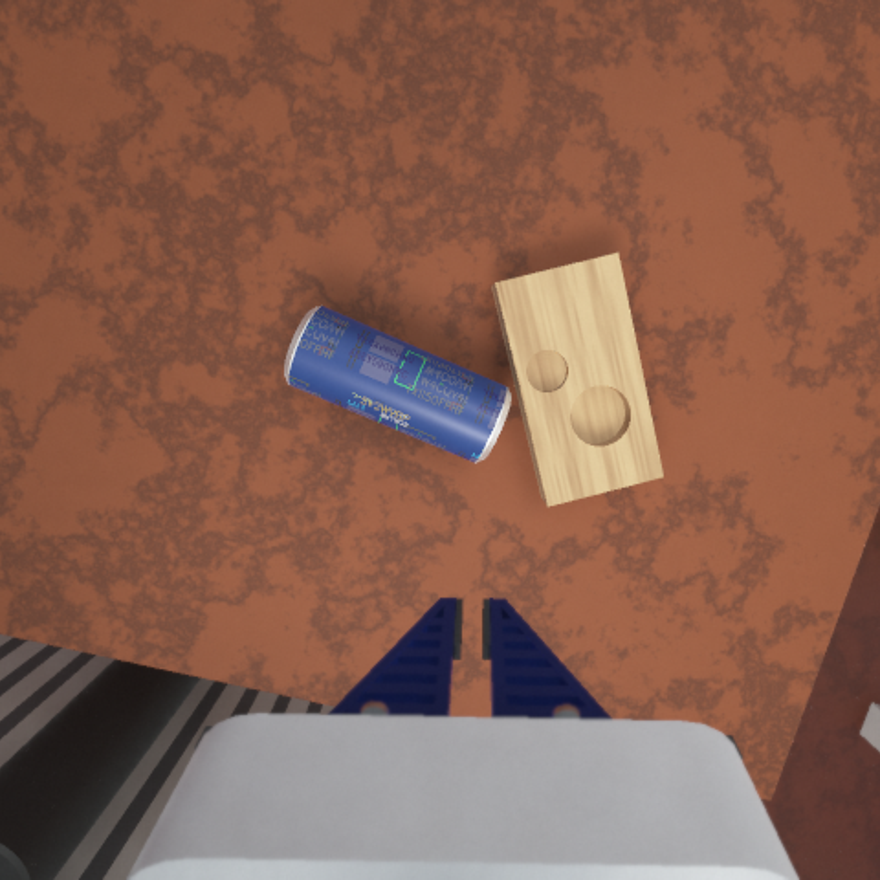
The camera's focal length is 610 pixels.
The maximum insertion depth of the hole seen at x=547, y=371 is 0.007m.
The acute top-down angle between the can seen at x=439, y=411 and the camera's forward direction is 67 deg.
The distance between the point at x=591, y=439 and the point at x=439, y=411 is 0.111m.
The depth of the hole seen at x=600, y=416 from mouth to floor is 0.013m.
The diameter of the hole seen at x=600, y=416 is 0.040m.
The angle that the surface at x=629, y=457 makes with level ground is 0 deg.
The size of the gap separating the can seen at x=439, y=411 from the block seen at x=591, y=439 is 0.007m.
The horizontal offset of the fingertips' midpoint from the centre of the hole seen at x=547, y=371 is 0.081m.
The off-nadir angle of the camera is 8 deg.
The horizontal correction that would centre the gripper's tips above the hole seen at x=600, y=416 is 0.099m.
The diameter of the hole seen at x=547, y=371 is 0.027m.
